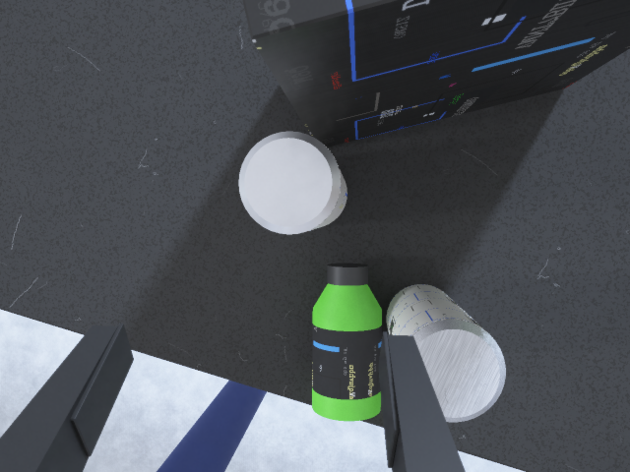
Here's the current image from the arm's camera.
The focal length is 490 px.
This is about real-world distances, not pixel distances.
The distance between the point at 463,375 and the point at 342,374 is 4.3 in.
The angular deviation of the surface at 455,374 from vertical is 90°.
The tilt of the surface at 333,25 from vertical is 0°.
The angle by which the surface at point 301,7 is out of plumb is 90°.
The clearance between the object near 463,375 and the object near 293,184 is 2.9 in.
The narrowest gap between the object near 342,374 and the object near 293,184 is 1.1 in.
